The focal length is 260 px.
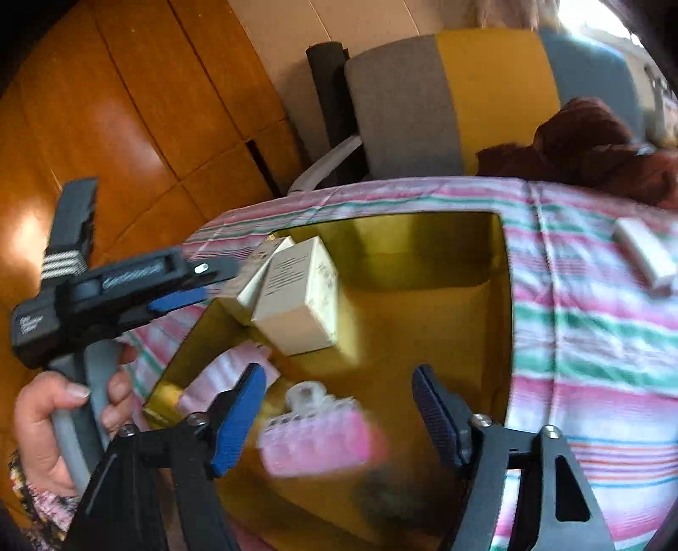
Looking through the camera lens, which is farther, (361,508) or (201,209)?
(201,209)

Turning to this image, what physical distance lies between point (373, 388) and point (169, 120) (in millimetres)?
1073

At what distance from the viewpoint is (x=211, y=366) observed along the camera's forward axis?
0.641 ft

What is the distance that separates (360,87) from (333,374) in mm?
988

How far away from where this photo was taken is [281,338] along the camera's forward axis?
21.9 centimetres

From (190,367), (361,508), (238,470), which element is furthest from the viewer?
(190,367)

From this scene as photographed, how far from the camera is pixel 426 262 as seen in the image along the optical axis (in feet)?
0.819

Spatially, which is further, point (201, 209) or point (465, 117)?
point (201, 209)

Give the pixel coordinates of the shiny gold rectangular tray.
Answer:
(504, 271)

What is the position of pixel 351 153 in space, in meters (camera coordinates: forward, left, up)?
(0.820, -0.045, 0.504)

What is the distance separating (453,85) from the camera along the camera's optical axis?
566 mm

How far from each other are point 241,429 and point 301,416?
7.1cm

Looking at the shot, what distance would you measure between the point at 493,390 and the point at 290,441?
0.134m

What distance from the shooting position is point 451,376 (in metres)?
0.165

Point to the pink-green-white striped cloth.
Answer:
[593,339]

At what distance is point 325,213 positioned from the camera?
41.4 cm

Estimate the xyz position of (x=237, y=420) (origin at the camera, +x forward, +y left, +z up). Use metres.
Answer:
(0.082, 0.037, -0.045)

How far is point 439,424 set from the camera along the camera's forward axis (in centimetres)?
7.6

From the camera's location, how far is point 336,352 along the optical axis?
21.8cm
